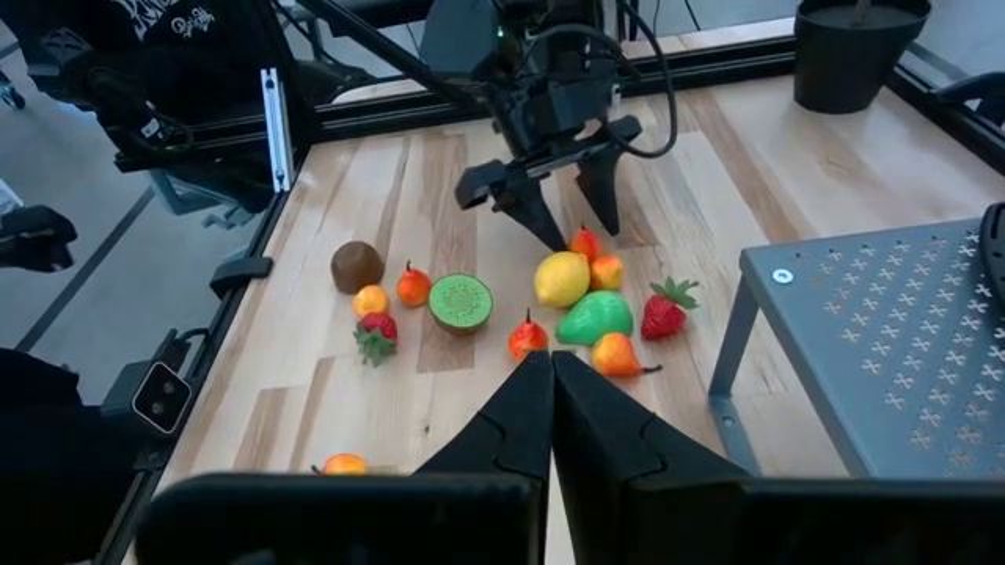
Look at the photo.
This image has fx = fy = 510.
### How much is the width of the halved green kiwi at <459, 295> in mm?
approx. 50 mm

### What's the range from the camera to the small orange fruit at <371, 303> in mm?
approx. 430 mm

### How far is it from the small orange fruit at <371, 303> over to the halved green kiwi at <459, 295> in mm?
approx. 79 mm

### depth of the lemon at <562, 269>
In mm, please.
approx. 410 mm

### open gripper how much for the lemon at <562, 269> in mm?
approx. 44 mm

